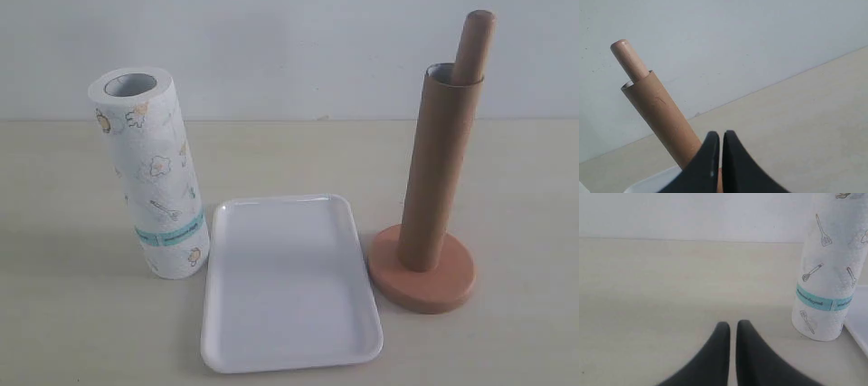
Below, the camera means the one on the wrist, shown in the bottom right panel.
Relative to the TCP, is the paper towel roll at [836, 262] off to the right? yep
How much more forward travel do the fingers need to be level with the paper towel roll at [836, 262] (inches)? about 7.3 in
